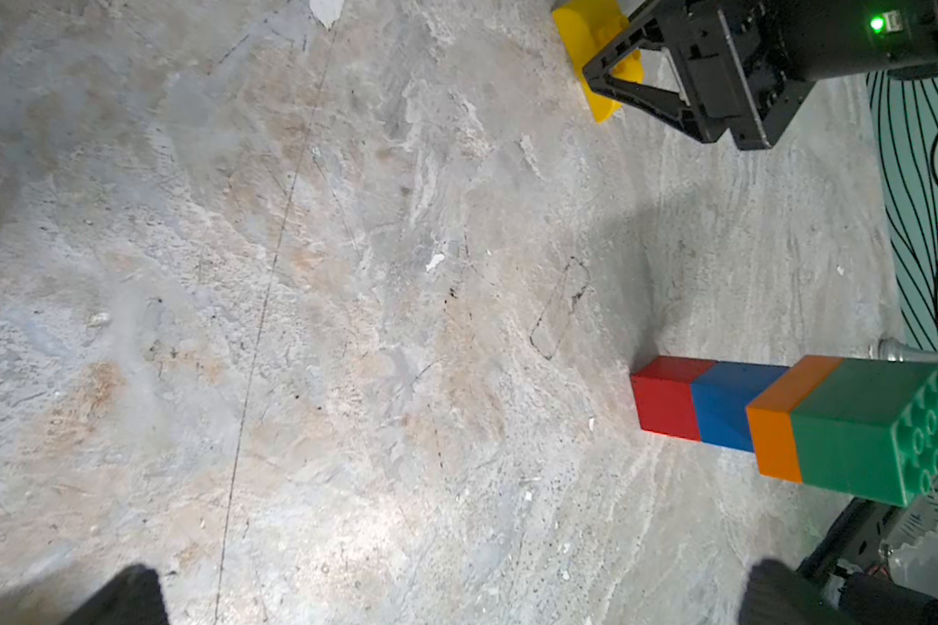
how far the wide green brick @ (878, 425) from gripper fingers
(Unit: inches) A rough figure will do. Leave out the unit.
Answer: 9
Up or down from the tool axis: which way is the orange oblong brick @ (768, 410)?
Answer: down
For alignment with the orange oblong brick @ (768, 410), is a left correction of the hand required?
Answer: No
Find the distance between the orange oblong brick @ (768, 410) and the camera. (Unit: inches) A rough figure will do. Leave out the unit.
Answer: 10
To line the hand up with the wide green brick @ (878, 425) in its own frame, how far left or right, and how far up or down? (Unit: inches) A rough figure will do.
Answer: right 7 / down 3
